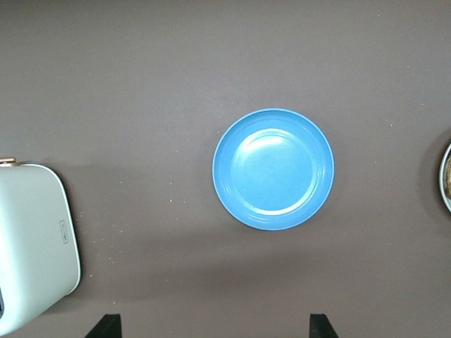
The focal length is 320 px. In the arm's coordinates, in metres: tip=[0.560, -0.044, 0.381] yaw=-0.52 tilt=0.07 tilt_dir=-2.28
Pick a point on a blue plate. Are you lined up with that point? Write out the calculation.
Blue plate: at (273, 164)
Spot straight below the gripper: (233, 203)
Offset right in the picture ≈ 0.068 m
Offset up in the picture ≈ 0.063 m
Picture right, in the arm's axes = (cos(yaw), sin(yaw)) = (cos(-0.52), sin(-0.52)) = (0.868, -0.497)
Picture up, in the arm's axes = (-sin(yaw), cos(yaw)) = (0.497, 0.868)
Move = offset right × picture right + offset up × picture up = 0.068 × (0.868, -0.497) + 0.063 × (0.497, 0.868) = (0.090, 0.021) m
Goal = tip + move = (0.560, -0.044) + (0.090, 0.021) = (0.650, -0.023) m
Length of the move = √(0.090² + 0.021²) = 0.092 m
Lined up (within 0.02 m)? 0.092 ≥ 0.02, so no
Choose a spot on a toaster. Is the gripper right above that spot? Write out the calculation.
Toaster: at (25, 254)
Spot straight below the gripper: (233, 203)
Offset right in the picture ≈ -0.272 m
Offset up in the picture ≈ -0.042 m
Picture right, in the arm's axes = (cos(yaw), sin(yaw)) = (cos(-0.52), sin(-0.52)) = (0.868, -0.497)
Picture up, in the arm's axes = (-sin(yaw), cos(yaw)) = (0.497, 0.868)
Move = offset right × picture right + offset up × picture up = -0.272 × (0.868, -0.497) + (-0.042) × (0.497, 0.868) = (-0.257, 0.099) m
Goal = tip + move = (0.560, -0.044) + (-0.257, 0.099) = (0.303, 0.055) m
Length of the move = √((-0.257)² + 0.099²) = 0.275 m
Lined up (within 0.02 m)? 0.275 ≥ 0.02, so no
